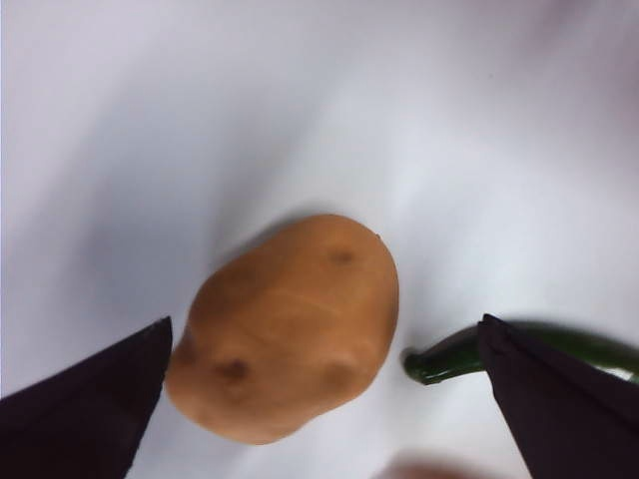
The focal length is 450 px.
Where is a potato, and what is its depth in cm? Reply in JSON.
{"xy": [285, 327], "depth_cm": 14.2}
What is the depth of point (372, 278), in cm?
15.5
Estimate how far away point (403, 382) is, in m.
0.202
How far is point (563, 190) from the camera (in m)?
0.199
